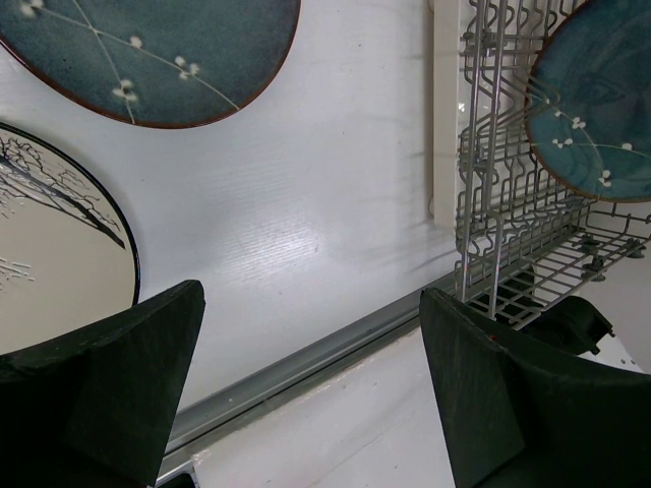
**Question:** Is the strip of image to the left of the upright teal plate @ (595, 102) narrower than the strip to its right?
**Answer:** No.

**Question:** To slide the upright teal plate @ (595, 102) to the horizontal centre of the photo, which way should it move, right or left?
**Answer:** Left.

